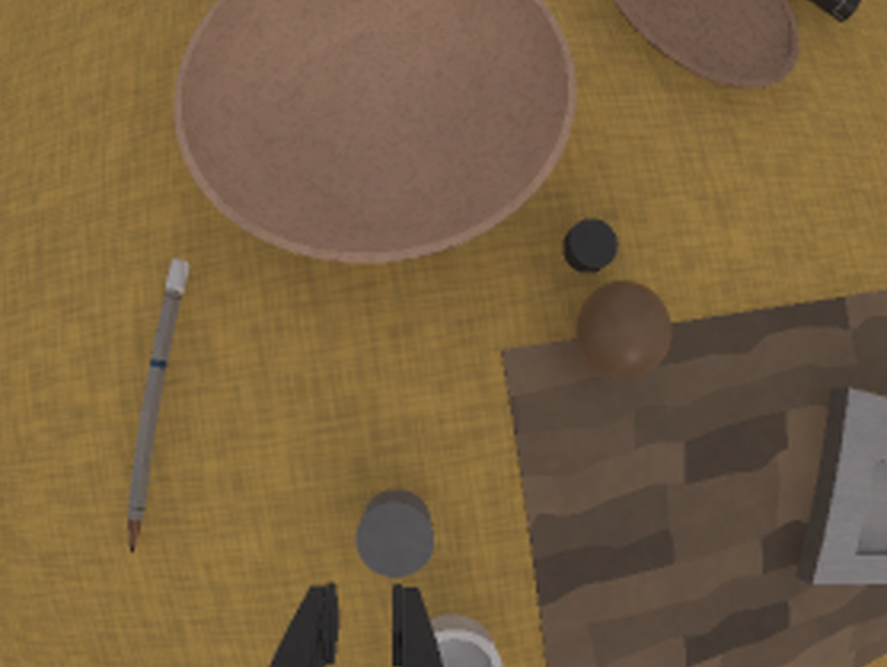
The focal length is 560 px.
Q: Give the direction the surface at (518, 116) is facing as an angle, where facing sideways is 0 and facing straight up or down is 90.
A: about 49°
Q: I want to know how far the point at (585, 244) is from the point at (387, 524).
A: about 0.141 m
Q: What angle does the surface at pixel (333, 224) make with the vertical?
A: about 49°
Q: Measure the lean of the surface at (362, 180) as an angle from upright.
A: about 90°
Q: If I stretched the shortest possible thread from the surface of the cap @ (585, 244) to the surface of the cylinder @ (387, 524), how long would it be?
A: about 0.120 m
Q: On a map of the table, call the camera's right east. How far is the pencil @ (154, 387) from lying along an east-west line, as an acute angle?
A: about 79°
